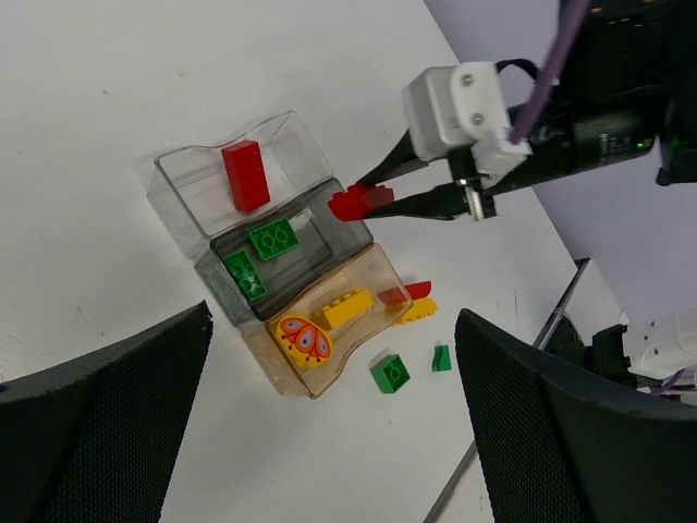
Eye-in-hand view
The lateral move that lines the hand up with the yellow lego brick at (352, 304) is 9 mm right.
Along the gripper's pointing direction, the yellow lego brick at (352, 304) lies ahead of the fingertips by 174 mm.
The approach depth from the fingertips to the green square lego at (390, 375) is about 125 mm.
The lateral move that lines the hand up with the green square lego at (390, 375) is 52 mm right.
